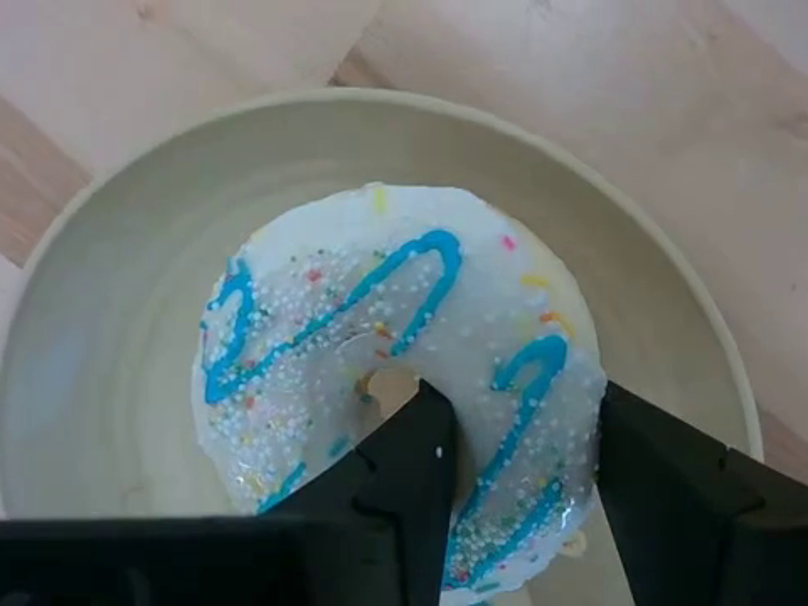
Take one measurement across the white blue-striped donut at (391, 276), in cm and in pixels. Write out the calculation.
Actual size ≈ 7.2 cm
Opposite edges: (216, 288), (595, 460)
Size in pixels = √((595 − 216)² + (460 − 288)²) = 416 px
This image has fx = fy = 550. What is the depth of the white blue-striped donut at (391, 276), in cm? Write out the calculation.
Distance from the camera = focal length × actual size / size in pixels = 550 × 7.2 / 416 = 9.5 cm
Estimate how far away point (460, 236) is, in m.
0.09
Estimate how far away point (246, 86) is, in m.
0.14
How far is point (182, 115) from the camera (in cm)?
14.7
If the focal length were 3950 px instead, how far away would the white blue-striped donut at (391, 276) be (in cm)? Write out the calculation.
Distance from the camera = focal length × actual size / size in pixels = 3950 × 7.2 / 416 = 68.4 cm
